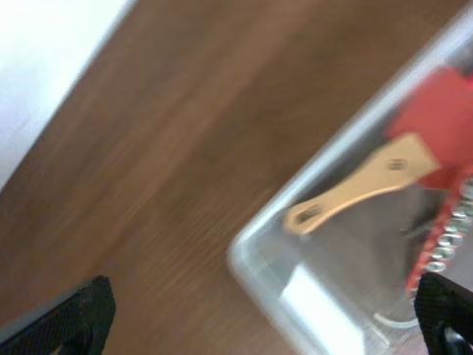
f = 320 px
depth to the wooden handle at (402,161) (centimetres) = 25
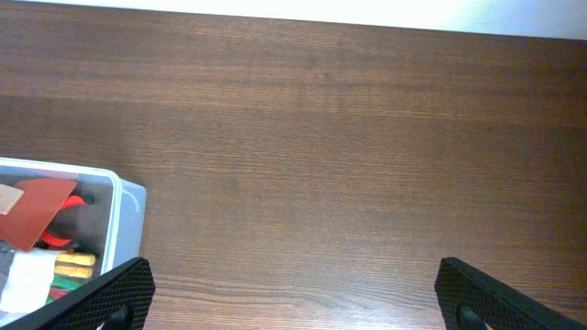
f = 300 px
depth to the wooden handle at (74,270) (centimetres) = 36
